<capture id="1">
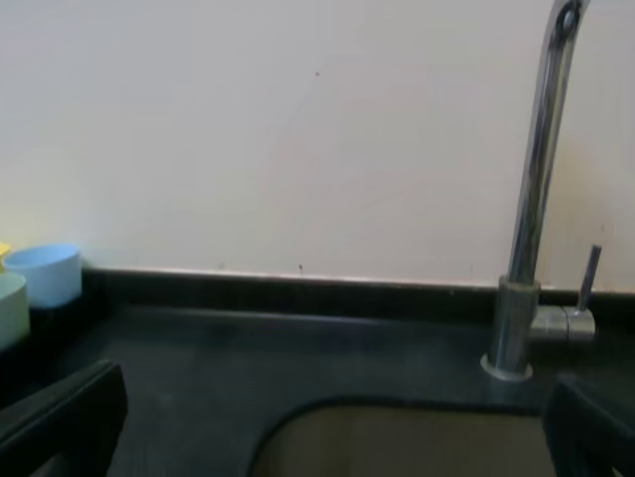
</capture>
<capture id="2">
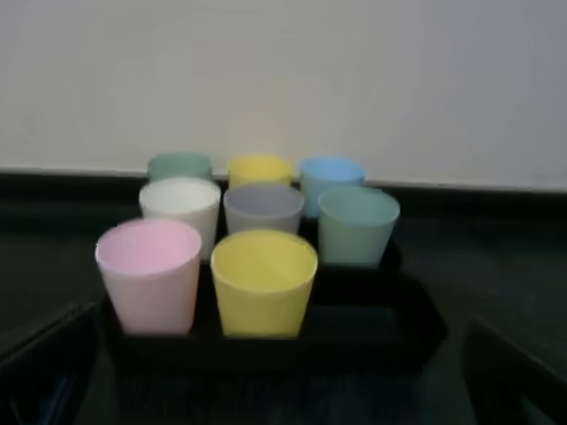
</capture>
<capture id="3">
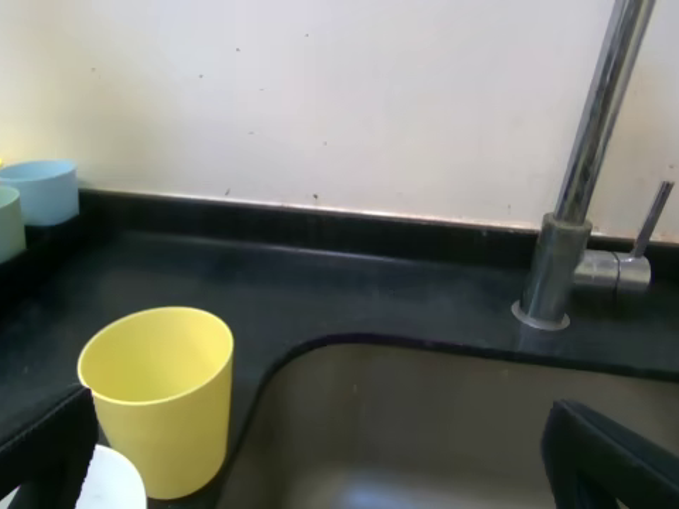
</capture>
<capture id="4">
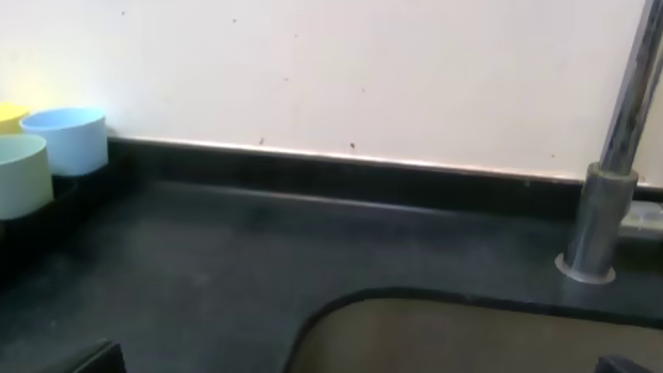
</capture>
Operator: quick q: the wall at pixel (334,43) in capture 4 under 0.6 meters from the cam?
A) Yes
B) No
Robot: A
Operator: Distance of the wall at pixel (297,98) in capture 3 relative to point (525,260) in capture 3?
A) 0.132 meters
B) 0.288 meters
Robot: B
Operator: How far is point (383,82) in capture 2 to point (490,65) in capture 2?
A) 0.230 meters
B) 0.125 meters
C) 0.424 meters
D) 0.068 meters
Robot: B
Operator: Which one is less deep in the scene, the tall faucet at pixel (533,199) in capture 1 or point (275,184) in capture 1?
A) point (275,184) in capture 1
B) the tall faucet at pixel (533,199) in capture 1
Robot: B
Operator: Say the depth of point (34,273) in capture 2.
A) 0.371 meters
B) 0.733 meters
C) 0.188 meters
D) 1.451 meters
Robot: A
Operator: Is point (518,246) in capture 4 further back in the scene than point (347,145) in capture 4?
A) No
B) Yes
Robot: A
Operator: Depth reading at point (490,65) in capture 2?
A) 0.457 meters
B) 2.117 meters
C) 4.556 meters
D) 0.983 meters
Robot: A
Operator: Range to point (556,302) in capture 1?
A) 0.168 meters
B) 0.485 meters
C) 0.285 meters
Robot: B
